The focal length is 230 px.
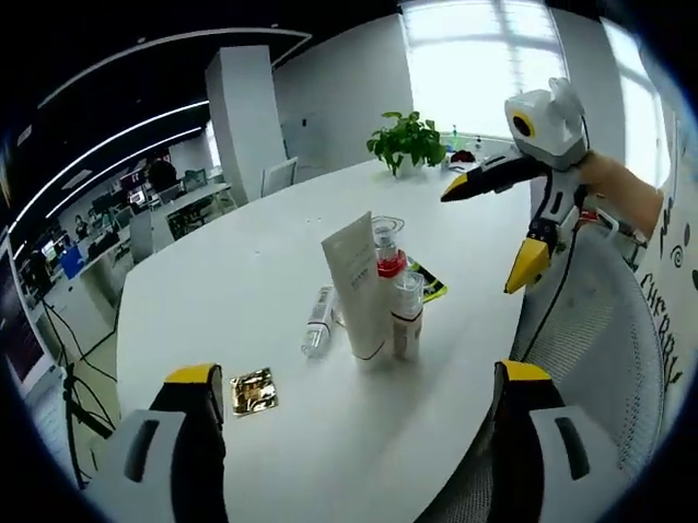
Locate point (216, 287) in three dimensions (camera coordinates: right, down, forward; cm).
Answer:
(-31.1, 6.0, 47.6)

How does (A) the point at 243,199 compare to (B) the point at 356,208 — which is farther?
(A) the point at 243,199

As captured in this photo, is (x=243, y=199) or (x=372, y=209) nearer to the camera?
(x=372, y=209)

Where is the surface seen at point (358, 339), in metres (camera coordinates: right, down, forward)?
(0.009, 0.080, 0.226)

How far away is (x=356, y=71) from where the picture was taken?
213.8 centimetres

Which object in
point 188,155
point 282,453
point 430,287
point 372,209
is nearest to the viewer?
point 282,453

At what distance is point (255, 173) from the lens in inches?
101.72

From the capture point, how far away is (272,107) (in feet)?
7.91

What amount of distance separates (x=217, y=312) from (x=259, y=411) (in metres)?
0.24

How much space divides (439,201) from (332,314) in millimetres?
582

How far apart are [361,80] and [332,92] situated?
1.585ft

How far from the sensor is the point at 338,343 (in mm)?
308

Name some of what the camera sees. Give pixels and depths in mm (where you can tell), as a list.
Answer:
- white tube [355,287]: 190 mm
- clear bottle [317,322]

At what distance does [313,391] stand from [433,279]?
0.883 ft

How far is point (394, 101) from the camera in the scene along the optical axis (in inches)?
83.84

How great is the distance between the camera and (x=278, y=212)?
0.85 m

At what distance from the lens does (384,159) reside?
1067 mm

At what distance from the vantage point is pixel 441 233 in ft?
1.74
